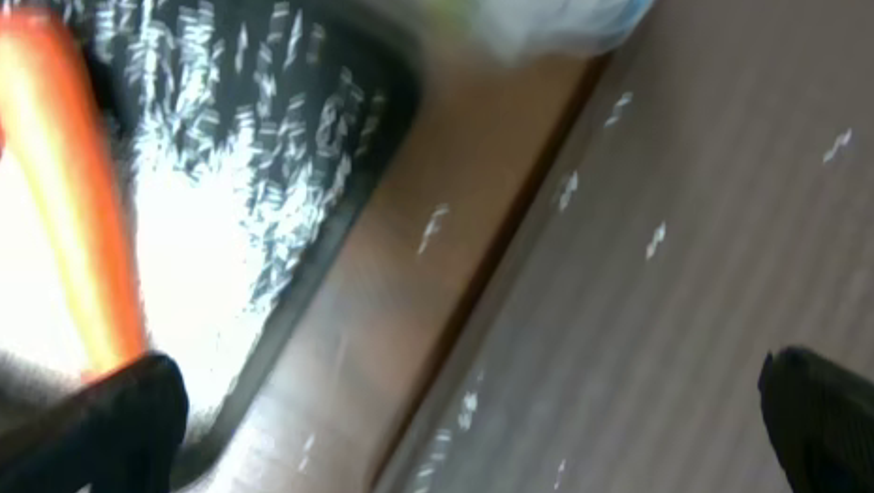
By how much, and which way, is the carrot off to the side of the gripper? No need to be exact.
left: 6 in
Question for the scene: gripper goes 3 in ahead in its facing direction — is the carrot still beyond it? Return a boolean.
true
